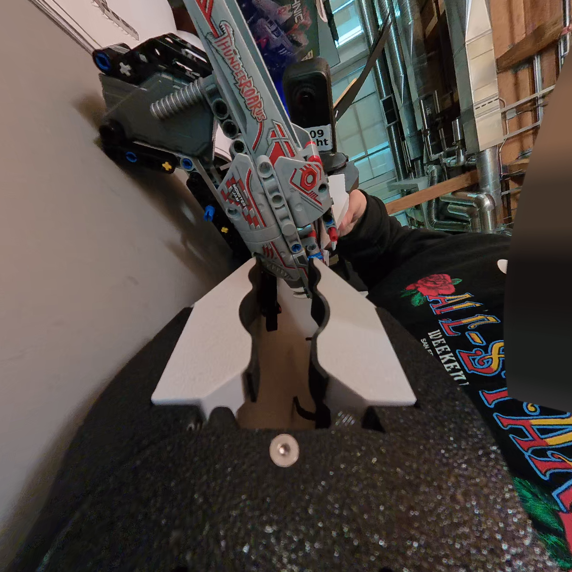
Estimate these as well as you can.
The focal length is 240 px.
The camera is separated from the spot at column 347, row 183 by 0.23 m.
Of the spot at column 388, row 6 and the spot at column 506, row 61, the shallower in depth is the spot at column 506, row 61.
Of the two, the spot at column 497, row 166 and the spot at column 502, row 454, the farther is the spot at column 497, row 166.
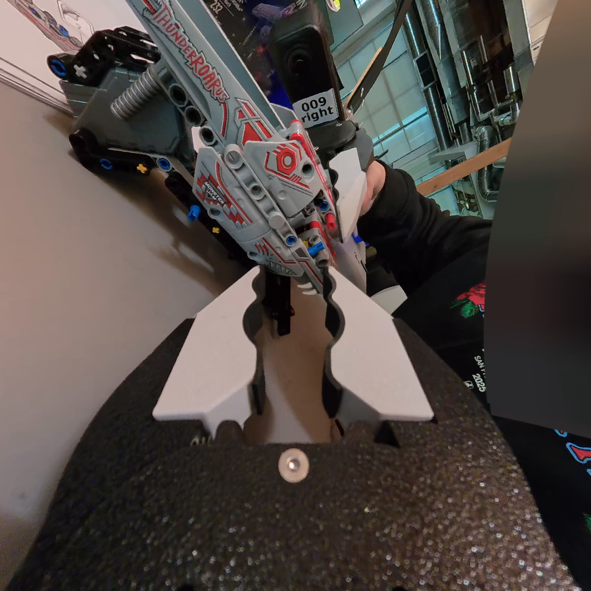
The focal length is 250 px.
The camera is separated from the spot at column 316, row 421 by 0.21 m.
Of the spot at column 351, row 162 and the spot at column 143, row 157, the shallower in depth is the spot at column 143, row 157.
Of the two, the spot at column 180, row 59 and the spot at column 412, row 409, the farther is the spot at column 180, row 59.
